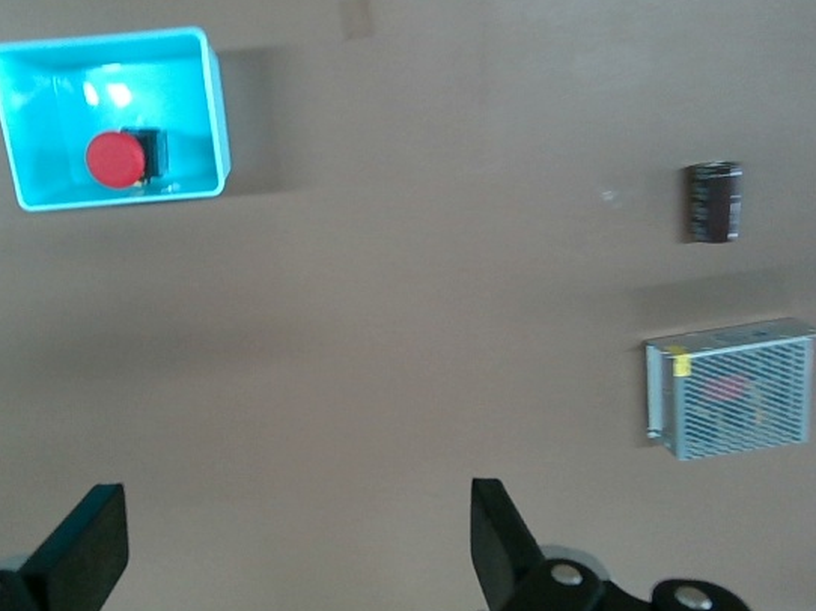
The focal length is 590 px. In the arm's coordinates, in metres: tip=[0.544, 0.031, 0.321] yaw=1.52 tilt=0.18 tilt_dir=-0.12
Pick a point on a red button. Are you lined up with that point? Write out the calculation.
Red button: at (115, 154)
Spot straight below the gripper: (330, 245)
Gap right in the picture ≈ -0.138 m
Gap up in the picture ≈ 0.082 m
Picture right, in the arm's axes = (cos(yaw), sin(yaw)) = (cos(1.52), sin(1.52)) = (0.051, 0.999)
Picture up, in the arm's axes = (-sin(yaw), cos(yaw)) = (-0.999, 0.051)
Move = gap right * picture right + gap up * picture up = -0.138 * (0.051, 0.999) + 0.082 * (-0.999, 0.051) = (-0.089, -0.134) m
Target = tip + move = (0.544, 0.031) + (-0.089, -0.134) = (0.455, -0.103) m
Distance to move = sqrt((-0.089)^2 + (-0.134)^2) = 0.161 m
Lined up (within 0.02 m)? 0.161 >= 0.02, so no
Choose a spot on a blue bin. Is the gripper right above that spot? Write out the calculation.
Blue bin: at (68, 91)
Spot straight below the gripper: (330, 245)
Gap right in the picture ≈ -0.201 m
Gap up in the picture ≈ 0.127 m
Picture right, in the arm's axes = (cos(yaw), sin(yaw)) = (cos(1.52), sin(1.52)) = (0.051, 0.999)
Picture up, in the arm's axes = (-sin(yaw), cos(yaw)) = (-0.999, 0.051)
Move = gap right * picture right + gap up * picture up = -0.201 * (0.051, 0.999) + 0.127 * (-0.999, 0.051) = (-0.137, -0.194) m
Target = tip + move = (0.544, 0.031) + (-0.137, -0.194) = (0.407, -0.163) m
Distance to move = sqrt((-0.137)^2 + (-0.194)^2) = 0.237 m
Lined up (within 0.02 m)? 0.237 >= 0.02, so no
